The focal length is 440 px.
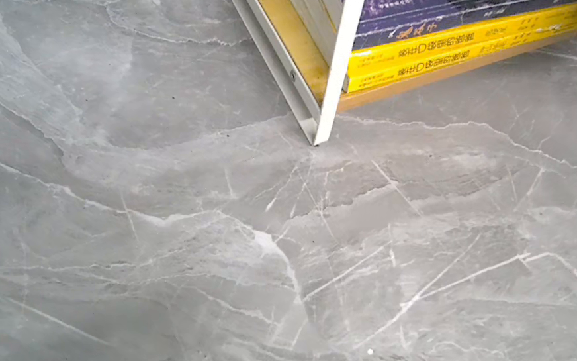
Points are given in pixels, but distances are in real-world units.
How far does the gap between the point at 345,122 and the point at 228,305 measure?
0.158m

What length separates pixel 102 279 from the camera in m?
0.257

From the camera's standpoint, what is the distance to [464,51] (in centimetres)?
32.5

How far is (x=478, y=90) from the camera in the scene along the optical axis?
37.7cm

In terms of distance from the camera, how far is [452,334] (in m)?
0.265

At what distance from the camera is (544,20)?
0.335m

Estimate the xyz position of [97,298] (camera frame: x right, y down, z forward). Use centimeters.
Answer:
(-11.2, 6.5, 25.1)

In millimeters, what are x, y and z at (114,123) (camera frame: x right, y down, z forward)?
(-125, -36, 317)

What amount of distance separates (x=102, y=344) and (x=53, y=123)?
15.6 centimetres

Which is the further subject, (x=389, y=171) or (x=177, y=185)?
(x=389, y=171)

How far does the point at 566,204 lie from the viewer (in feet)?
1.073

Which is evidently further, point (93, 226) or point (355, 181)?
point (355, 181)

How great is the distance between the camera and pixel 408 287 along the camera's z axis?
277 millimetres

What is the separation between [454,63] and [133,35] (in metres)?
0.247

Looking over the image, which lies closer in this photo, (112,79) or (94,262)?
(94,262)

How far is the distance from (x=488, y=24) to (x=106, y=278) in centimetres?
29.2

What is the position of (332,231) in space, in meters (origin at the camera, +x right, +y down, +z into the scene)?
(0.028, 0.033, 0.292)

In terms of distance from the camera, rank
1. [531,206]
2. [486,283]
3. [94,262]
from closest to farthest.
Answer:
[94,262]
[486,283]
[531,206]

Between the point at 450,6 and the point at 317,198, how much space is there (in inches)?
5.54

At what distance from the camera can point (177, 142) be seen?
1.033 ft

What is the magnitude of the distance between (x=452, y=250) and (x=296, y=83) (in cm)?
15.0

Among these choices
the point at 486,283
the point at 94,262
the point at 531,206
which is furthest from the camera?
the point at 531,206

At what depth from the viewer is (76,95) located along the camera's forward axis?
326 mm
